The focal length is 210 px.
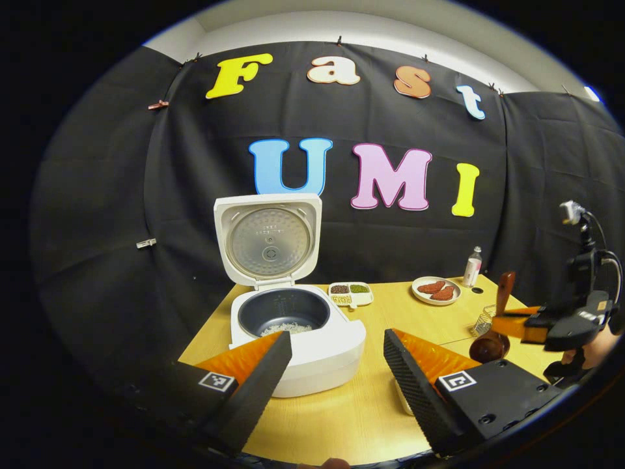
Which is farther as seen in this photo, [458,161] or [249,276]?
[458,161]

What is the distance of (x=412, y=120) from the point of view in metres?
0.675

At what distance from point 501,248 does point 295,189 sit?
1.083 meters

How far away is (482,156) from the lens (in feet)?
2.293

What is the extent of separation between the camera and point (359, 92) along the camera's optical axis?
64.7 cm

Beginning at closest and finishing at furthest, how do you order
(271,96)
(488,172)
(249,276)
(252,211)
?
(252,211)
(249,276)
(271,96)
(488,172)

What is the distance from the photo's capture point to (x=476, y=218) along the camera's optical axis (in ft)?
2.567

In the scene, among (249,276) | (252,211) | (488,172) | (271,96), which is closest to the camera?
(252,211)

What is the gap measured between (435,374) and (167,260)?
1.043m

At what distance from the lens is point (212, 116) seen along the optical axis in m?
0.663

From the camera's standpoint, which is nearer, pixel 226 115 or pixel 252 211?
pixel 252 211

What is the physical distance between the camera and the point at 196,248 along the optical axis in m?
0.803

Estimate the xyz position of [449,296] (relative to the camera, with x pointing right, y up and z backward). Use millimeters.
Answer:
(495, -258, -609)

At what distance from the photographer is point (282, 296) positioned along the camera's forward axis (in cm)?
50.0

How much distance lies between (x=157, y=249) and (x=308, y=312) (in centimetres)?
78.4

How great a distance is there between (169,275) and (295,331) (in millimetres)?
730

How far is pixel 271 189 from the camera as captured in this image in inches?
29.56

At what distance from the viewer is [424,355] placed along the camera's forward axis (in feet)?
0.293

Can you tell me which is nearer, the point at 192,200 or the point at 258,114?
the point at 258,114

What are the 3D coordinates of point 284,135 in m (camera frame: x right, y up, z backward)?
(-0.112, 0.422, -0.698)

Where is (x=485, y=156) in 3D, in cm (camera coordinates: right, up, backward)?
(84.5, 45.6, -69.9)

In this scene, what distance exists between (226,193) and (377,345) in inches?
30.51

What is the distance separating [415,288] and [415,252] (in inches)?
7.44
